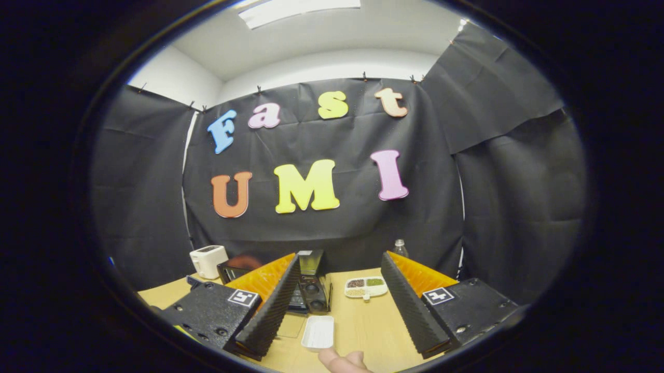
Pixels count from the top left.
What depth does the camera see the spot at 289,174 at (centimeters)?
Depth: 90.4 centimeters.

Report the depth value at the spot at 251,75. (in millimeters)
That's 1117 millimeters.

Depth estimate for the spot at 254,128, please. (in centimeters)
Around 92.4 centimeters.

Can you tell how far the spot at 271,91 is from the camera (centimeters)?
Roughly 92.2 centimeters.

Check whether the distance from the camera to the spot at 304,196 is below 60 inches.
Yes

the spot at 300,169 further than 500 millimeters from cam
Yes

